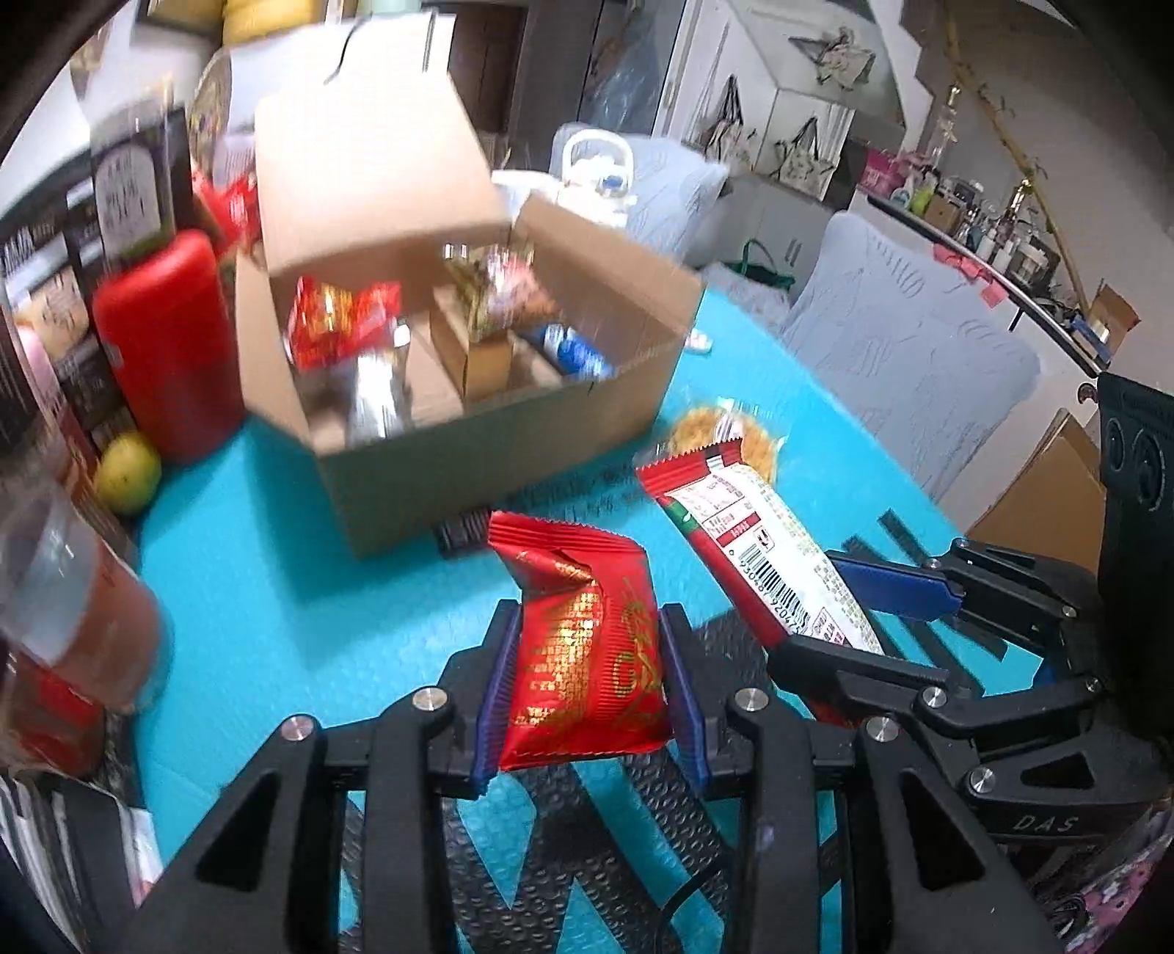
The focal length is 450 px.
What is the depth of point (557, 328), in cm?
35.3
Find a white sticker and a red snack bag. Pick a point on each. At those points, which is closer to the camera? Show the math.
White sticker: at (772, 551), depth ≈ 12.7 cm
Red snack bag: at (588, 697), depth ≈ 9.1 cm
Comparison: 9.1 < 12.7
Closer: red snack bag
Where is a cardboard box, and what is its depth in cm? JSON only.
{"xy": [360, 203], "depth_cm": 29.2}
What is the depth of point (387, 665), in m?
0.19
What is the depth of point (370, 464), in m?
0.18
